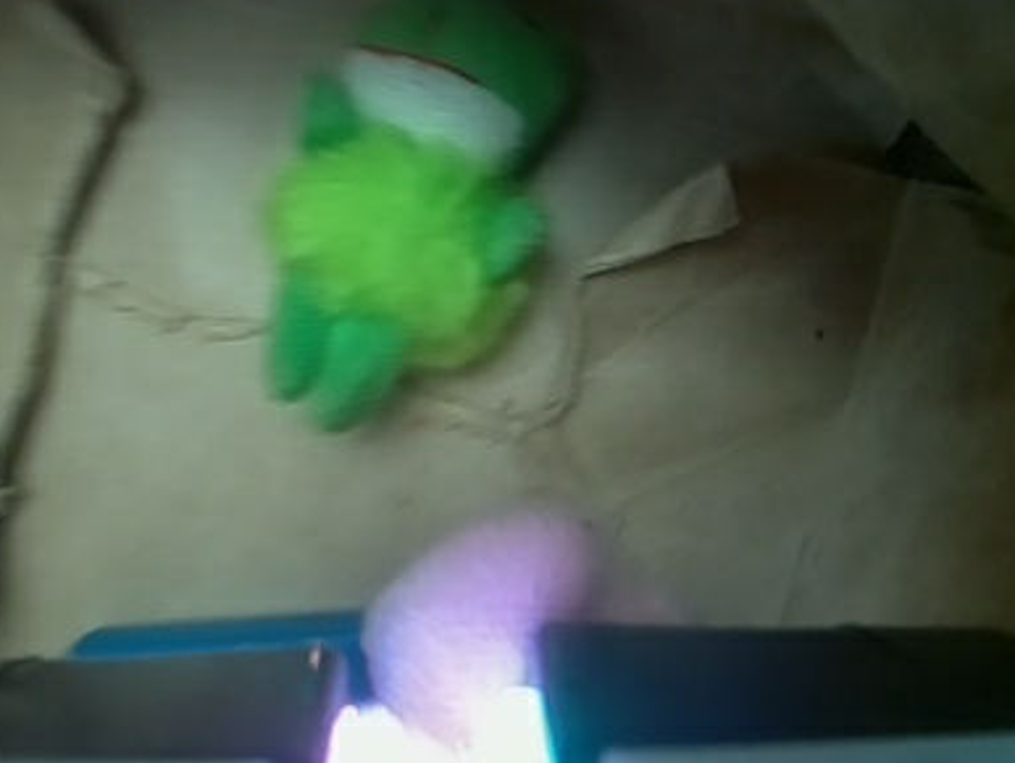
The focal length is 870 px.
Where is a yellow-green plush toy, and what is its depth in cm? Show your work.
Pixel: (406, 232)
Edges: (282, 174), (536, 251)
Apparent span = √((536 − 282)² + (251 − 174)²) = 265 px
Actual span ≈ 4.4 cm
Depth = focal length × actual span ÷ apparent span = 870 × 4.4 ÷ 265 = 14.4 cm
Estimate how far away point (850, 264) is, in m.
0.154
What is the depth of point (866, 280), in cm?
15.4
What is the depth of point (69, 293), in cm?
18.4
